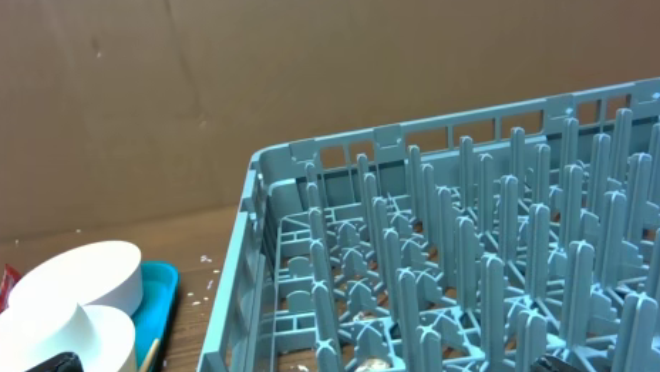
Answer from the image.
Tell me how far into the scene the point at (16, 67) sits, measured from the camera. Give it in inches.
approx. 21.8 in
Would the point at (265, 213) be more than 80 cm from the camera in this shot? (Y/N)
N
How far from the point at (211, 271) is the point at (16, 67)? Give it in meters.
approx. 0.359 m
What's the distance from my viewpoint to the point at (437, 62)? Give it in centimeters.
approx. 57.2 cm
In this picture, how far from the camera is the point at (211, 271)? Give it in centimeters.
approx. 48.6 cm
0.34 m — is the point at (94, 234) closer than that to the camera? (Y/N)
N
